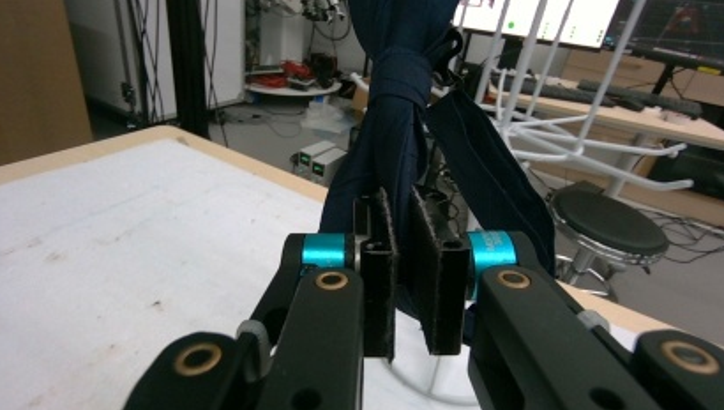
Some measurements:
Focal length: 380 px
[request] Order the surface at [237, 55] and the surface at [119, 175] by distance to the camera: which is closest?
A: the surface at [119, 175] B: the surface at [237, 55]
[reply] A
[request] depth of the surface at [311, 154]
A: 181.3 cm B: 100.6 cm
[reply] A
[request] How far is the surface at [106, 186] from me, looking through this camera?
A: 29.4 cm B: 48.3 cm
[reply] B
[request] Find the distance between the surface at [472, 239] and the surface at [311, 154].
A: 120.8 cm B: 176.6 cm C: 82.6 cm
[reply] B
